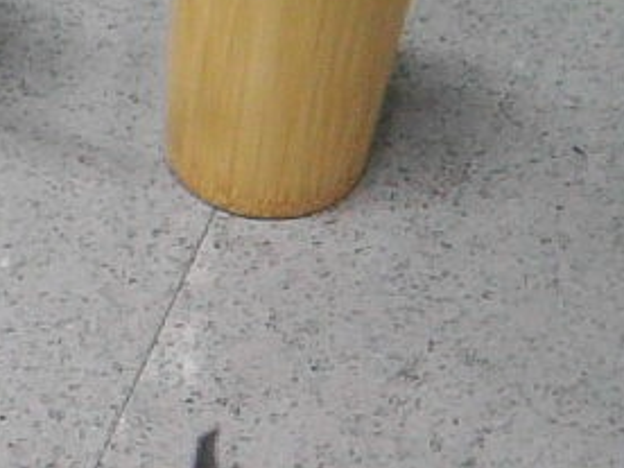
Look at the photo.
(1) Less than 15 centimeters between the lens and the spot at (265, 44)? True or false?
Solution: false
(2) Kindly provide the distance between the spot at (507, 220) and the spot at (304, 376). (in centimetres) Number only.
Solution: 10.8
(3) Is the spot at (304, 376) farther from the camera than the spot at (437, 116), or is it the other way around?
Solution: spot at (437, 116)
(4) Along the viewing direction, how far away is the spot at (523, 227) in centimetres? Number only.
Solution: 42.9
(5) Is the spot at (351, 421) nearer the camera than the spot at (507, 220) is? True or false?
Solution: true
